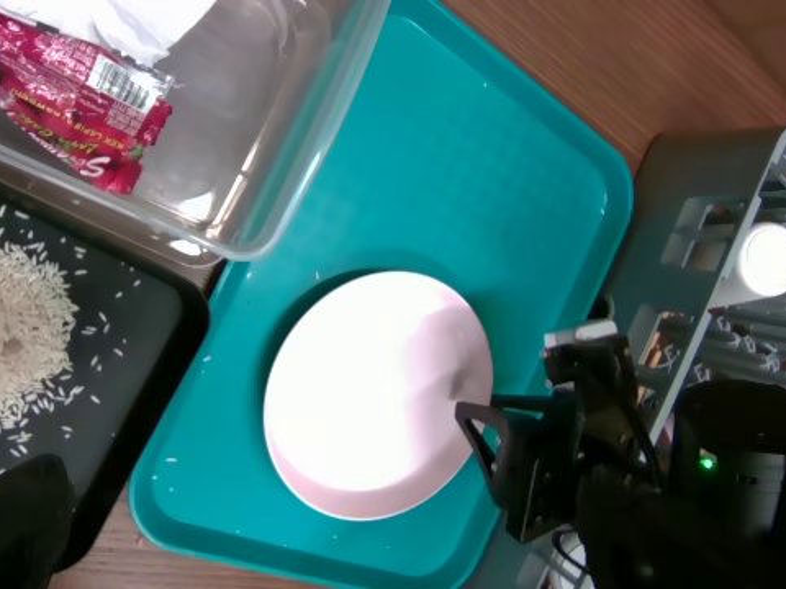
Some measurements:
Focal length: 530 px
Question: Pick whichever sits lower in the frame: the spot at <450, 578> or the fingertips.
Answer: The spot at <450, 578>.

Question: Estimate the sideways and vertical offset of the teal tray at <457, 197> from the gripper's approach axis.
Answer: Right 9.9 centimeters; down 3.9 centimeters.

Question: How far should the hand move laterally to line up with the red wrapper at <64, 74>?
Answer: Left 13.3 centimeters.

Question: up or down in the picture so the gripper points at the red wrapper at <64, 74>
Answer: Up.

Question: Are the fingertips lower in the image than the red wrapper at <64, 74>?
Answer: Yes.

